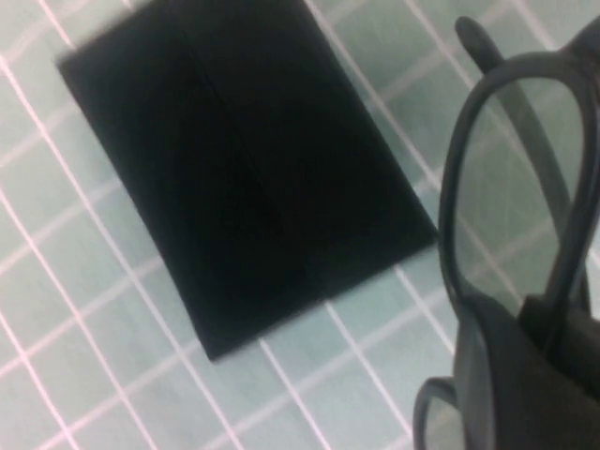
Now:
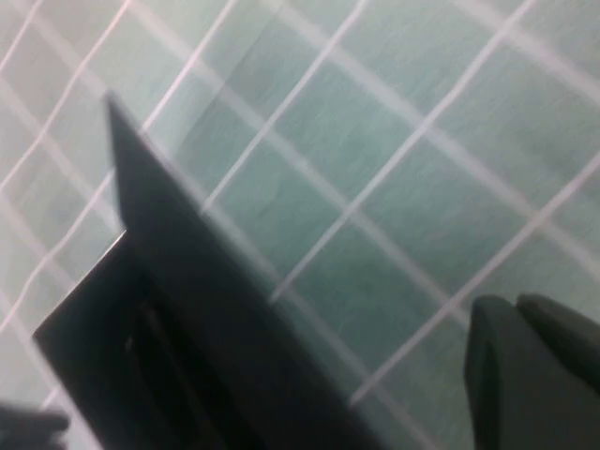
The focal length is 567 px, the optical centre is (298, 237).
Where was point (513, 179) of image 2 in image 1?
[426, 50]
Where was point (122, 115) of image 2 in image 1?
out of view
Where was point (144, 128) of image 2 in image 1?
out of view
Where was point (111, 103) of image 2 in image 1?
out of view
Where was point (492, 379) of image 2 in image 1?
on the gripper
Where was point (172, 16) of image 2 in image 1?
out of view
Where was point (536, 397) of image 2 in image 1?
on the gripper
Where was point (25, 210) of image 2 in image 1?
out of view
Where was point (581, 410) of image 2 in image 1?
on the gripper
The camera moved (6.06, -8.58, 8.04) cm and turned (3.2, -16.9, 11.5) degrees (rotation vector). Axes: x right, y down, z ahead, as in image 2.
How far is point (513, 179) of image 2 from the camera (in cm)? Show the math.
In image 1: (426, 50)
Lens distortion: small
Without the rotation = (426, 50) rotated by (-3.2, 16.9, -11.5) degrees = (572, 25)
Disparity in y = 25 − 179 = -154 px
Pixels from centre = 25 − 237 = -212 px
Depth = (focal length × move down − pixels from centre × move ahead) ÷ disparity = (567 × (-8.58) − (-212) × 8.04) ÷ (-154) = (-4864.86 − (-1704.48)) ÷ (-154) = -3160.38 ÷ (-154) = 20.5 cm
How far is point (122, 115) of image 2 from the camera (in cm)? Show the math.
In image 1: out of view, so can't triangulate
Depth by eye ≈ 29.6 cm
